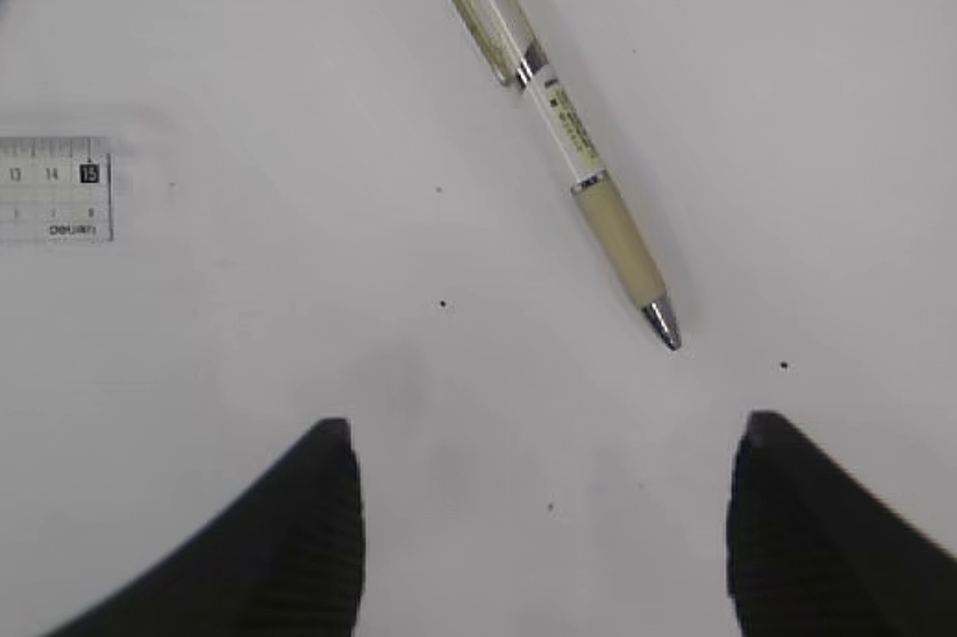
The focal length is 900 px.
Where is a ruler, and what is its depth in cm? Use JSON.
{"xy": [23, 189], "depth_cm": 25.8}
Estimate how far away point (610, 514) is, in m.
0.270
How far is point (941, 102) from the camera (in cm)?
26.2
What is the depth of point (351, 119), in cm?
26.0
